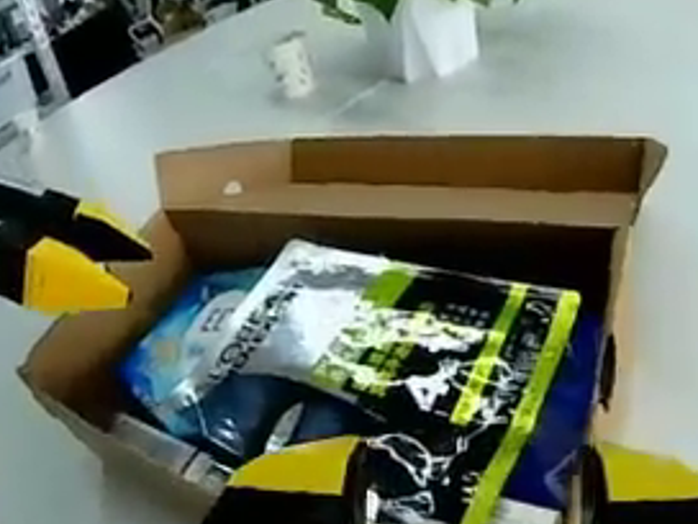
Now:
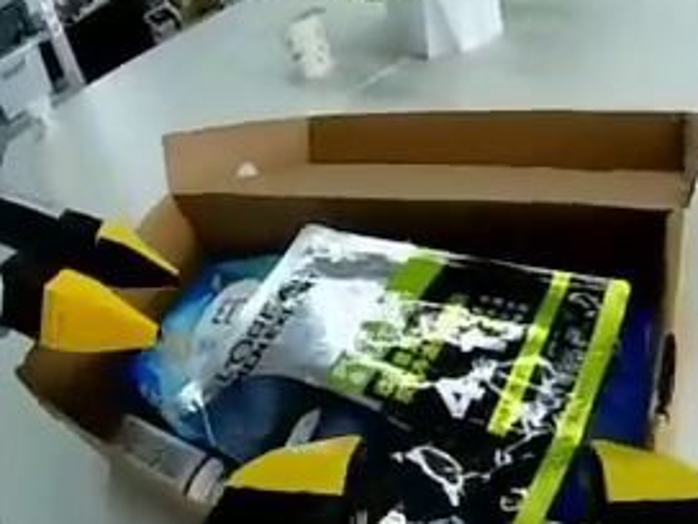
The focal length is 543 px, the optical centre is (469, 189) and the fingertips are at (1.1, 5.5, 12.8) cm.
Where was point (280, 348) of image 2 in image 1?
[267, 350]
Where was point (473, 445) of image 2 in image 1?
[439, 434]
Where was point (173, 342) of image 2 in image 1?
[163, 348]
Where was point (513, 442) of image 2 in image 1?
[473, 430]
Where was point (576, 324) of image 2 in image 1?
[531, 329]
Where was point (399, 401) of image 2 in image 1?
[373, 396]
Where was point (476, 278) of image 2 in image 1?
[442, 289]
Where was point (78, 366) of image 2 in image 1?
[77, 371]
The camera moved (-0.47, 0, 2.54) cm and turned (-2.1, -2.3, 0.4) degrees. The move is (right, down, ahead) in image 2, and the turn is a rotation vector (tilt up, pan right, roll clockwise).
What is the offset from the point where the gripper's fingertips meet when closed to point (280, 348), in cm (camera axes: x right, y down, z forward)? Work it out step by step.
Same point in image 1: (267, 350)
Lens distortion: too large to triangulate
Estimated depth ~ 20.2 cm
Right of the camera ~ -7.6 cm
Down from the camera ~ 6.4 cm
Offset = (right, down, depth) - fingertips = (-7.6, 6.4, 20.2) - (1.1, 5.5, 12.8) = (-8.7, 0.9, 7.4) cm
Between the fingers? no
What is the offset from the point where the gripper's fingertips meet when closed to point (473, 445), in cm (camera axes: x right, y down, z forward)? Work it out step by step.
Same point in image 1: (439, 434)
Lens distortion: noticeable, but triangulation still works here
Corrected for the turn = (439, 434) rotated by (2.1, 2.3, -0.4) degrees = (463, 410)
Disparity in y = 410 - 445 = -35 px
Pixels from centre = 410 - 189 = 221 px
Depth = (focal length * move down - pixels from centre * move ahead) / disparity = (543 * 0 - 221 * 2.54) / (-35) = (0 - 561.34) / (-35) = -561.34 / (-35) = 16.0 cm
Right of the camera ~ 0.1 cm
Down from the camera ~ 8.2 cm
Offset = (right, down, depth) - fingertips = (0.1, 8.2, 16.0) - (1.1, 5.5, 12.8) = (-1.0, 2.7, 3.2) cm
Between the fingers? no
